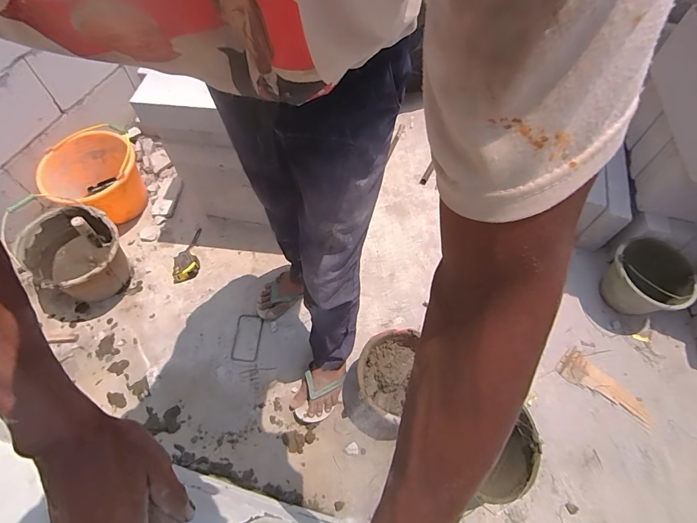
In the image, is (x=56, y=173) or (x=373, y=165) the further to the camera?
(x=56, y=173)

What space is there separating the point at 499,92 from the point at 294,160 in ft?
1.414

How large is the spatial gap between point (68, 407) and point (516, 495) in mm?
889

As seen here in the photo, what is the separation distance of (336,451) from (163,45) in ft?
3.210

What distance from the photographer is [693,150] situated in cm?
101.3

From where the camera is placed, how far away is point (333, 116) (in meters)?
0.464

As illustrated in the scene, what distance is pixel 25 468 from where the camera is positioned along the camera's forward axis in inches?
15.90

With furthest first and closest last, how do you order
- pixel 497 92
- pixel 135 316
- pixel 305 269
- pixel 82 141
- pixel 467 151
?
pixel 82 141, pixel 135 316, pixel 305 269, pixel 467 151, pixel 497 92

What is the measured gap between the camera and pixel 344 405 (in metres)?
1.027

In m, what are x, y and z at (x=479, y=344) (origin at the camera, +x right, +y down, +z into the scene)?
(0.076, 0.048, 0.210)

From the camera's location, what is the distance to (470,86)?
14.1cm

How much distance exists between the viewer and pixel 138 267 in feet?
4.017

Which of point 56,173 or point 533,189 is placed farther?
point 56,173

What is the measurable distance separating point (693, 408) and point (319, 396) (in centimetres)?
105.3

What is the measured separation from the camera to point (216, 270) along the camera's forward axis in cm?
122.8

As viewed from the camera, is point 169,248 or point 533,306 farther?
point 169,248

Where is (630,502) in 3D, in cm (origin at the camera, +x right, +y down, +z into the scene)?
(71.2, 60.8, 92.2)

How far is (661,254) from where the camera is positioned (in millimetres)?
1090

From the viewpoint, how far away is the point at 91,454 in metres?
0.293

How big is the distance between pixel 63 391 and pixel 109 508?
9.9cm

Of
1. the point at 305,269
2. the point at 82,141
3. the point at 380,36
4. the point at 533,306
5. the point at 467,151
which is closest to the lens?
the point at 467,151

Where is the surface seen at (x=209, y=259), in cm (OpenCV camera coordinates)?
(-47.6, -0.5, 124.4)

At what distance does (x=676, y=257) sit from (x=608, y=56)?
4.320 feet
